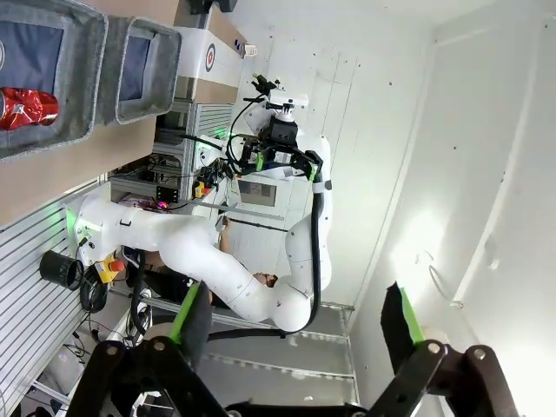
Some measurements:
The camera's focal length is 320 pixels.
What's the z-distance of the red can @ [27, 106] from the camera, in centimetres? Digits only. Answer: 32
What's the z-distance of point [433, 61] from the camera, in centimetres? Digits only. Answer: 319
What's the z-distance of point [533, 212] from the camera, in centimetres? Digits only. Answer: 147
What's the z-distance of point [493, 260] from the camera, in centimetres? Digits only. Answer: 180
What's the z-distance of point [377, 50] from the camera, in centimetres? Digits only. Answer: 326
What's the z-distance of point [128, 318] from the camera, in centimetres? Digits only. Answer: 100
